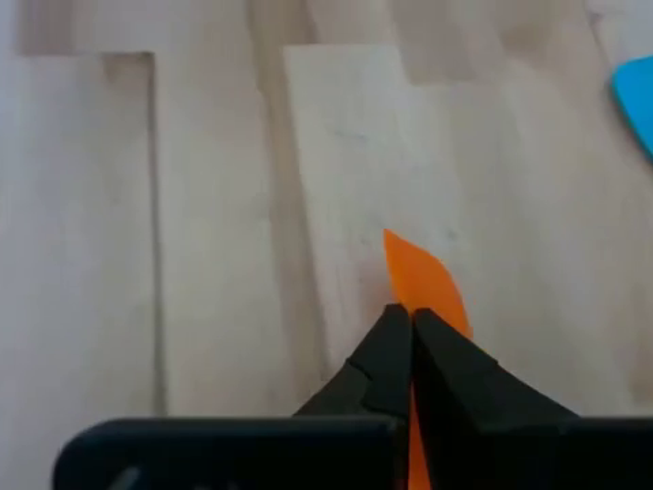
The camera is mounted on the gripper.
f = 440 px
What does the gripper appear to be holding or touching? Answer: An orange object with a pointed tip
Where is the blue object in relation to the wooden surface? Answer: The blue object is on the wooden surface, near the right edge of the view.
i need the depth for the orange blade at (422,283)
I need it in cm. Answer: Its depth is about 12.2cm.
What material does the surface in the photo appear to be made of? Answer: Wood
